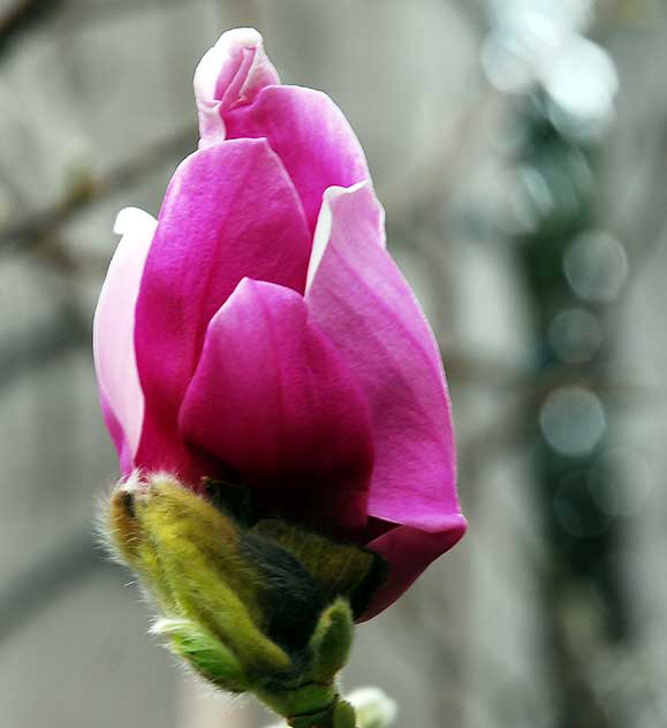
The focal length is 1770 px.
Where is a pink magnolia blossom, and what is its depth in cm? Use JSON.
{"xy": [279, 328], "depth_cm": 18.4}
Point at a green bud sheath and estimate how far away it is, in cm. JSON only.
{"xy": [247, 594], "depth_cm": 18.4}
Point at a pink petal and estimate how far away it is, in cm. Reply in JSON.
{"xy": [386, 363], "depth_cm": 18.7}
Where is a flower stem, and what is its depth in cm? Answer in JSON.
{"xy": [326, 717], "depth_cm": 18.7}
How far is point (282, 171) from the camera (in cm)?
18.7
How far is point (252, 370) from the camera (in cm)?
18.4
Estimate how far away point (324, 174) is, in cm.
19.3
